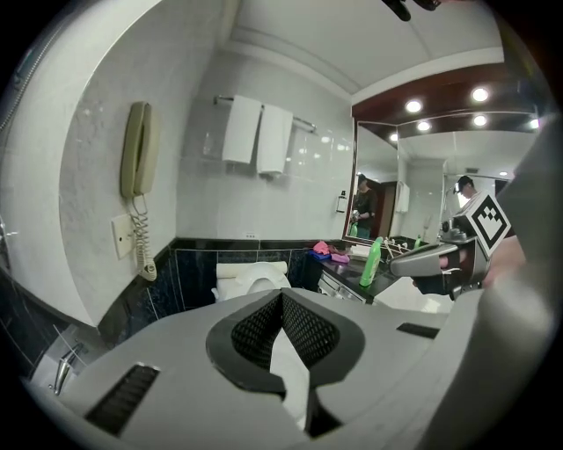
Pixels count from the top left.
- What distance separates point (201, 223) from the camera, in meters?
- Looks like 0.629 m.
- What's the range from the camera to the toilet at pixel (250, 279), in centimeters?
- 54.8 cm, roughly.
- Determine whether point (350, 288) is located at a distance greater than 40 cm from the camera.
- yes
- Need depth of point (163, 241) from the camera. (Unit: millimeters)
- Depth: 440 mm.
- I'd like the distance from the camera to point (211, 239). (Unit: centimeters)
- It's about 66.6 cm away.
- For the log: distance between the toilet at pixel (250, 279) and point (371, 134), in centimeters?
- 150.2 cm or so.
